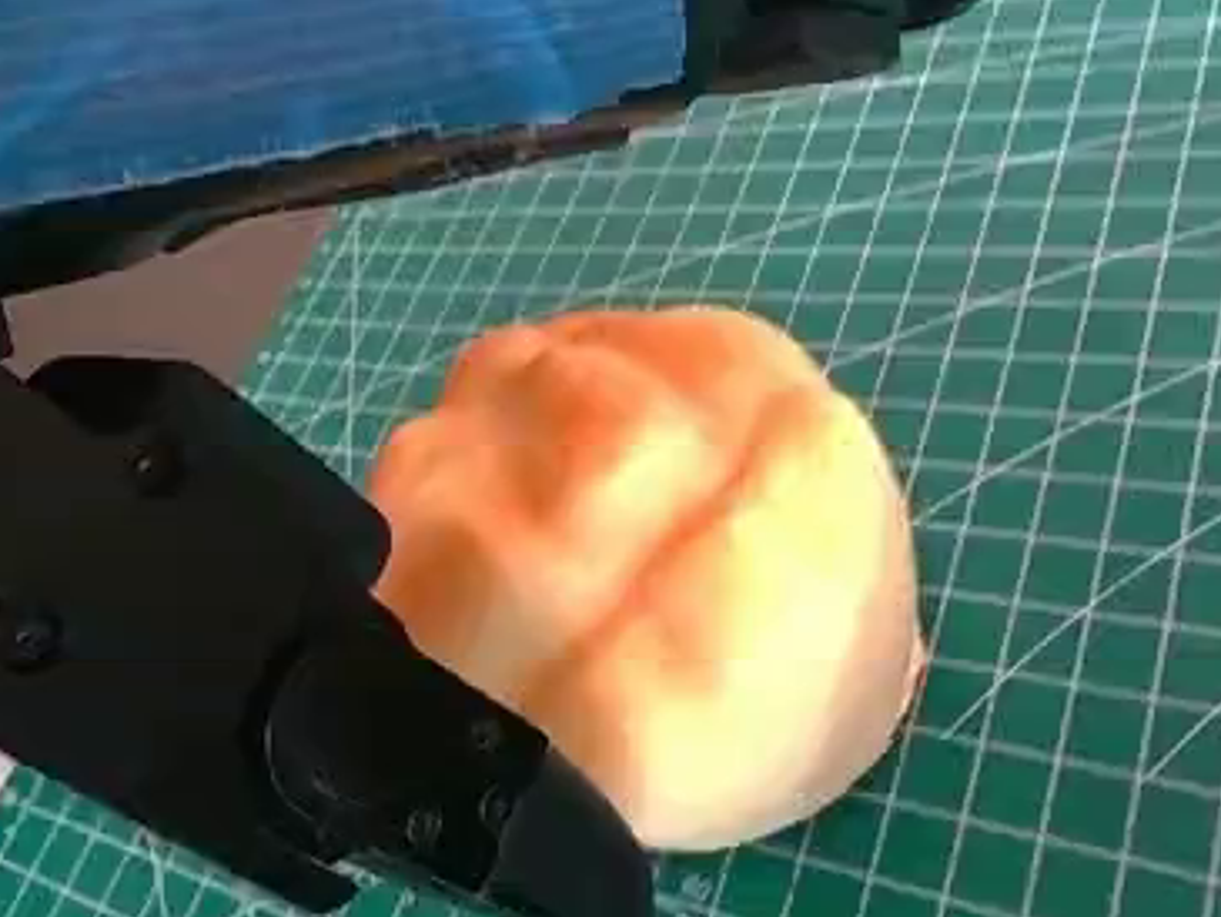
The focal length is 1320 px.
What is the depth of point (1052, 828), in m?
0.154
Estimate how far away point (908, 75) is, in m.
0.239
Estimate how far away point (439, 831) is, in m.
0.099
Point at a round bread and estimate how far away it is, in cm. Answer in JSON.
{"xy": [680, 557], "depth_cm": 15.0}
